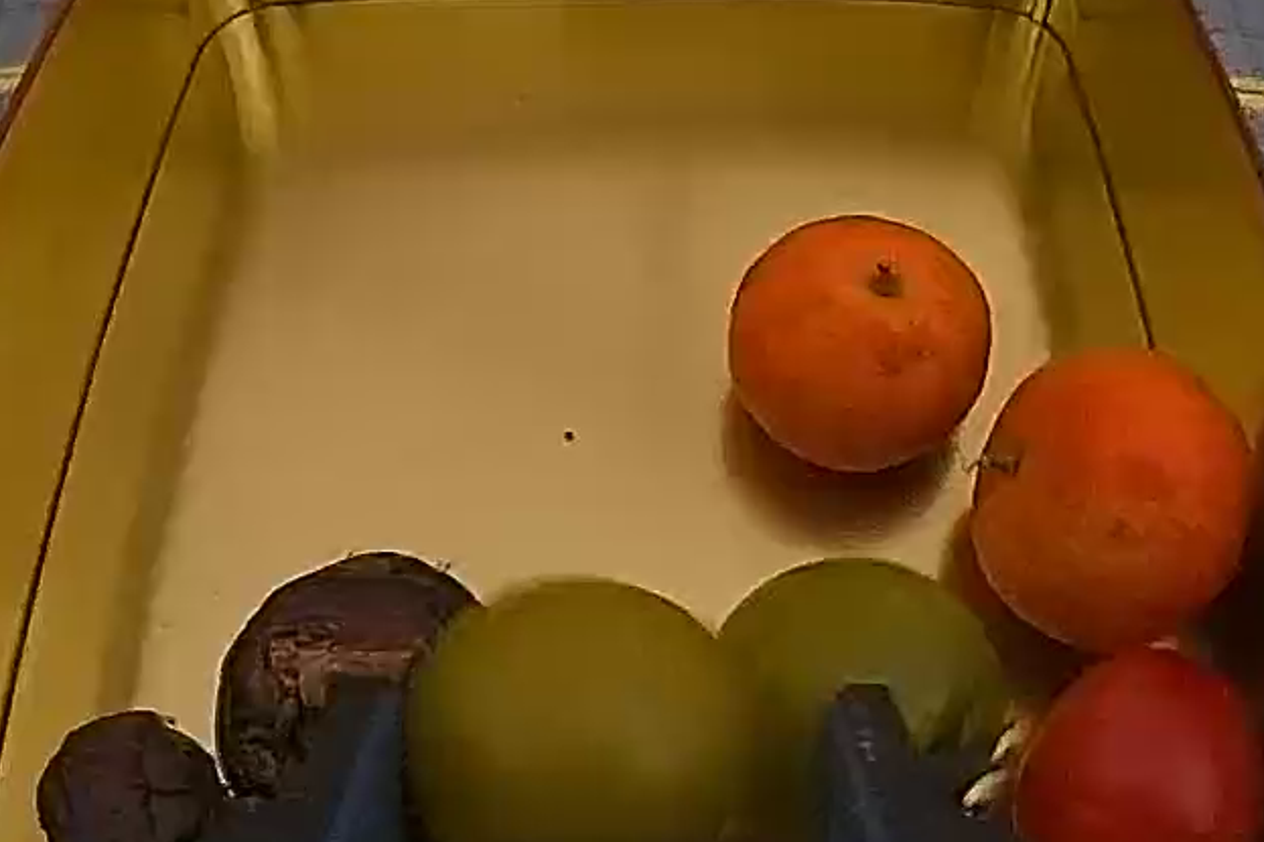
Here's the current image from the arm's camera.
1. Turn the picture a full 360 degrees. Is the round olive-green fruit at (579, 733) now to the left or right of the round orange fruit at (861, 329)?
A: right
B: left
B: left
2. One person says the round orange fruit at (861, 329) is left of the round olive-green fruit at (579, 733) in the camera view; another says right. Which word did the mistaken person use: right or left?
A: left
B: right
A: left
3. Sweeping your gaze up the frame from its lower edge, which would you notice first, the round orange fruit at (861, 329) or the round olive-green fruit at (579, 733)?
A: the round olive-green fruit
B: the round orange fruit
A: the round olive-green fruit
